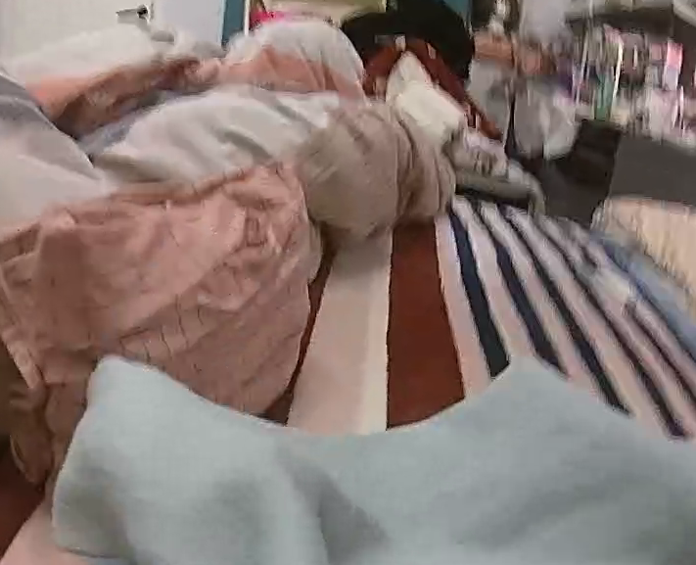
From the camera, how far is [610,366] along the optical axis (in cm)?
67.8

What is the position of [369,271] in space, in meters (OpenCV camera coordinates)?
(0.029, -0.015, 0.799)

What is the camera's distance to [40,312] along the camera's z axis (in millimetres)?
272

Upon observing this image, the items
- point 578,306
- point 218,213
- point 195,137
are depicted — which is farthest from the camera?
point 578,306

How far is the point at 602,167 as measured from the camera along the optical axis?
154.9cm

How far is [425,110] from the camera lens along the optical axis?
192.0 cm

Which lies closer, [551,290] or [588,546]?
[588,546]

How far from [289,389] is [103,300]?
0.232m

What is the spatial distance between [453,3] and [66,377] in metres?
2.842

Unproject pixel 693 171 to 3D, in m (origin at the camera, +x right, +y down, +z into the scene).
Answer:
(0.952, -0.352, 1.445)

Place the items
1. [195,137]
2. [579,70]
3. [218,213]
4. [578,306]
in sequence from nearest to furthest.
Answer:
[218,213]
[195,137]
[578,306]
[579,70]

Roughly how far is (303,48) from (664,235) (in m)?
0.869

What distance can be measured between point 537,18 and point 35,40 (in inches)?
101.51

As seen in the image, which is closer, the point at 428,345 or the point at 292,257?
the point at 292,257

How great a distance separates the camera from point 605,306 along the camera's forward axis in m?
0.879

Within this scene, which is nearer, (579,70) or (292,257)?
(292,257)

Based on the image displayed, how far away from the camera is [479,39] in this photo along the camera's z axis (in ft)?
9.164

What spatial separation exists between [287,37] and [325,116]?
0.187 meters

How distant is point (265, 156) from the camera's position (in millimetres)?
613

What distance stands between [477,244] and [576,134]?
0.950 metres

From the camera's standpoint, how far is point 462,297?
78.7 centimetres

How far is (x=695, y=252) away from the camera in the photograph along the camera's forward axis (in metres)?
1.099

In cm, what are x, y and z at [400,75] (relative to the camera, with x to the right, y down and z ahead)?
(19.6, -70.4, 195.6)
